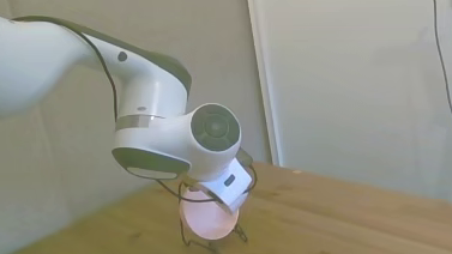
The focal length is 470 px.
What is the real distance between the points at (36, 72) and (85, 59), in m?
0.11
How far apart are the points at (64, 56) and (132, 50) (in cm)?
11.9
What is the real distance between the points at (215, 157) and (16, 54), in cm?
27.2
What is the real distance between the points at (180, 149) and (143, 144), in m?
0.05
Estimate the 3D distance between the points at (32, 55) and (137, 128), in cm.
17.8
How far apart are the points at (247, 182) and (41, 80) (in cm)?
37.3
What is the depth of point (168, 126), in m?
0.64
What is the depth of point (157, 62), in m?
0.68
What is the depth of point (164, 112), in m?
0.66
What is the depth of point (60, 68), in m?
0.54
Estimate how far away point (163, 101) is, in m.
0.67
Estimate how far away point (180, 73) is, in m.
0.70
